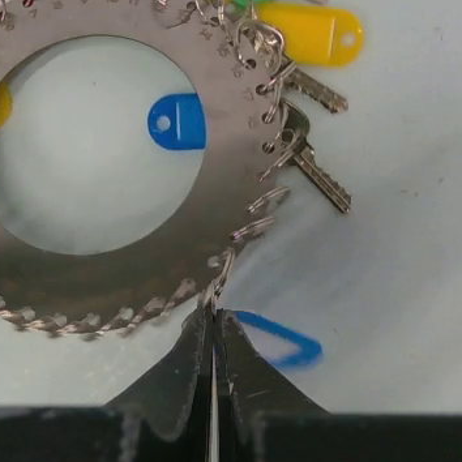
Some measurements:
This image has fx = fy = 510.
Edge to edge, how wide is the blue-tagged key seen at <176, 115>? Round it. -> 2 cm
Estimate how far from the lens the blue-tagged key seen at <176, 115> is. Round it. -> 20 cm
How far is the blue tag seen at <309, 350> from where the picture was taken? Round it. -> 21 cm
